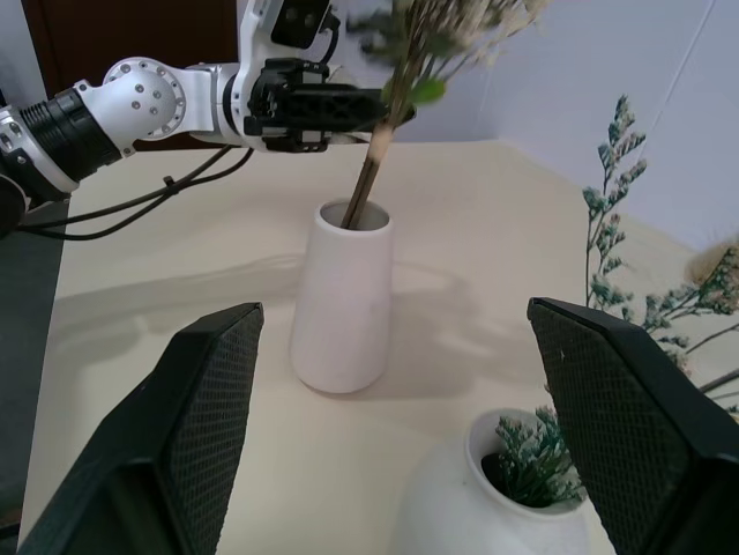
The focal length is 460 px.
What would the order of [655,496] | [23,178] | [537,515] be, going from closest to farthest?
[655,496] < [537,515] < [23,178]

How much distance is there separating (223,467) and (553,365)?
0.07 metres

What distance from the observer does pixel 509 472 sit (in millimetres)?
187

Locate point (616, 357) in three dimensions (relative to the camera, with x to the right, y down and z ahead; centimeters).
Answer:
(4.0, 1.3, 7.1)

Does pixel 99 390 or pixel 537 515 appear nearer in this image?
pixel 537 515

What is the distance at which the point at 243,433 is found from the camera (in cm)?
8.9

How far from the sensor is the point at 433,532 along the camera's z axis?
0.636 ft

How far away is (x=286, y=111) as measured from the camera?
314 mm

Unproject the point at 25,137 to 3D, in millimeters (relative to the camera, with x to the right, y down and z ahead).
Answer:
(-226, -94, 308)

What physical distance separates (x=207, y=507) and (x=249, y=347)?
1.31 inches

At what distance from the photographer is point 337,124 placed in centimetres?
31.0

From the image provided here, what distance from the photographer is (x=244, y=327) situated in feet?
0.30

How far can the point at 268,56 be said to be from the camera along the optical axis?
0.33 meters

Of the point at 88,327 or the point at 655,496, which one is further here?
the point at 88,327

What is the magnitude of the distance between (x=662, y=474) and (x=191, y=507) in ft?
0.21

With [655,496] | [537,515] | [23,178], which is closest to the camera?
[655,496]

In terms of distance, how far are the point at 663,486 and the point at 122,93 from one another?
1.215 feet

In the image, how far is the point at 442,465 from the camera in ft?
0.68

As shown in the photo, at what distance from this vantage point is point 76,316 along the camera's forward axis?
417mm

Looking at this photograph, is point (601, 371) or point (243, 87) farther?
point (243, 87)

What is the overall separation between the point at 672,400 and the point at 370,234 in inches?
9.62

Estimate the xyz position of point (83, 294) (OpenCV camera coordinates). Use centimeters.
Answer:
(-26.8, 1.7, 44.1)
